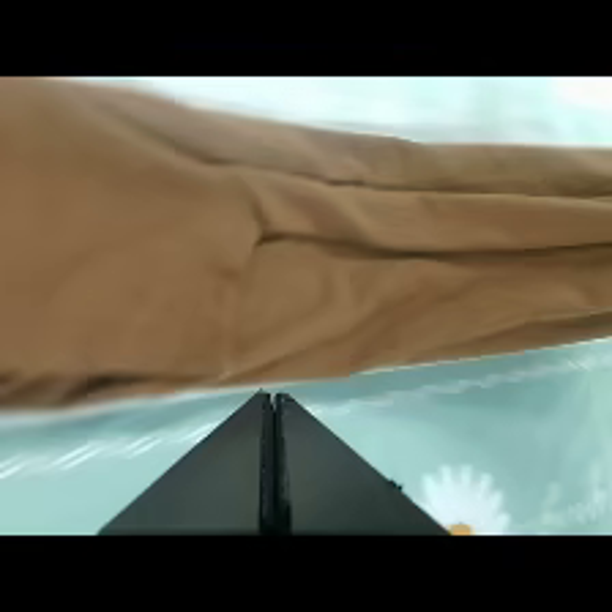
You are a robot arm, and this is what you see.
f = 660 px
**Question:** What distance is pixel [517, 140] from the camera at?
**Answer:** 55.5 cm.

**Question:** how far away is pixel [569, 457] from the camera in this shot
**Answer:** 53.8 cm.

**Question:** i need the depth for pixel [121, 400]
**Answer:** 33.8 cm.

**Question:** Range to pixel [61, 329]?
**Answer:** 32.3 cm.

**Question:** does pixel [413, 457] sit further than 21 cm away from the lens
**Answer:** Yep.

**Question:** What distance is pixel [181, 411] from the camera at?
**Answer:** 35.5 cm.

**Question:** Let me know the depth of pixel [452, 515].
**Answer:** 45.5 cm.

**Question:** How much distance lies between pixel [121, 400] and pixel [452, 515], point to point?
**Answer:** 25.0 cm.

